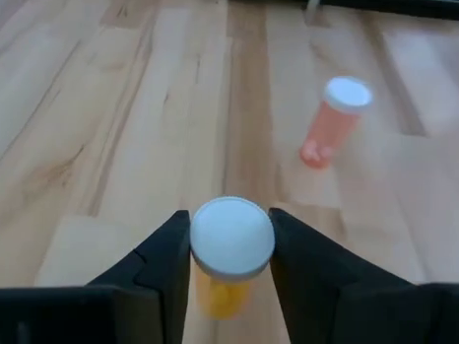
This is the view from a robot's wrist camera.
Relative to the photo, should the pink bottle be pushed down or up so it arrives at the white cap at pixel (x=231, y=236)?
Down
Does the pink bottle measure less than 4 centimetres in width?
Yes
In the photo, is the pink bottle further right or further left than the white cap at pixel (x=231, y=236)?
Right
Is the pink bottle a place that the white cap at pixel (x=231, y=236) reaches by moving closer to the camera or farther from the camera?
Farther
